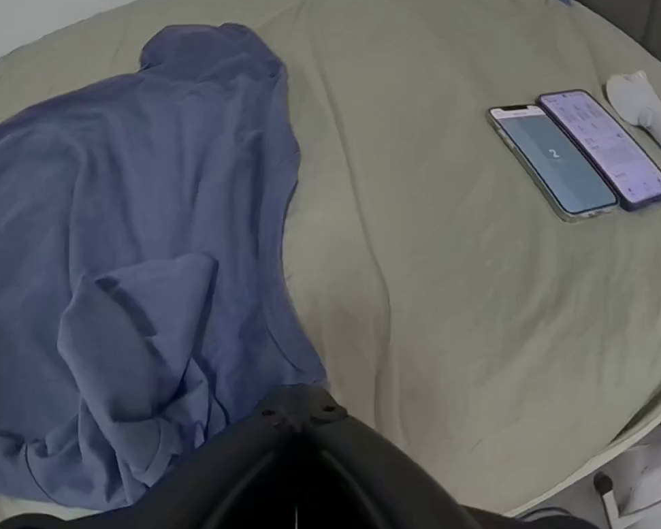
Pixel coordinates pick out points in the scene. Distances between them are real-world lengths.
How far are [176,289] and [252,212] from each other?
8.0 centimetres

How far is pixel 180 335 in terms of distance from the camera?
216 millimetres

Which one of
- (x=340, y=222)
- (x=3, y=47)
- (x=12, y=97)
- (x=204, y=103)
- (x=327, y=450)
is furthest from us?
(x=3, y=47)

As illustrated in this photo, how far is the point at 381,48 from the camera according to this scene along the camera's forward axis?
1.394ft

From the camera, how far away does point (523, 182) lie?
11.60 inches

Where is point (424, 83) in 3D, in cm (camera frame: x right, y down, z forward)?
(10.4, -19.1, 37.6)

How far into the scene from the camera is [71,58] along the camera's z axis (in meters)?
0.533

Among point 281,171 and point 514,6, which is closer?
point 281,171

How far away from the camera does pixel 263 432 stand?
0.283ft

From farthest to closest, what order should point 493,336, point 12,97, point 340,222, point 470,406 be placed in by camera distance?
point 12,97, point 340,222, point 493,336, point 470,406

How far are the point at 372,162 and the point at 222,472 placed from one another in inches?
11.01

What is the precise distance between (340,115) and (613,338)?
0.978ft

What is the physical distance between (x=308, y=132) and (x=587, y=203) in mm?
253

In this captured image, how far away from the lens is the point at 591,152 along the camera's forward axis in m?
0.305

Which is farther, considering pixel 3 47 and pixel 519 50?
pixel 3 47

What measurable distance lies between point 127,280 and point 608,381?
0.321m

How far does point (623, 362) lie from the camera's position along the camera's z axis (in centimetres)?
20.4

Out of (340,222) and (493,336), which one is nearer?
(493,336)

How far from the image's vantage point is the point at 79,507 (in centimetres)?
15.1

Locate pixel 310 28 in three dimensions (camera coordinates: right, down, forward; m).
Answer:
(-0.023, -0.329, 0.472)

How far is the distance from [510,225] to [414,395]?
14.7cm

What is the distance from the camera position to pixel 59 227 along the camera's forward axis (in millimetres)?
278

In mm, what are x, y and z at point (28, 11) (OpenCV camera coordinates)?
(-877, -724, 720)
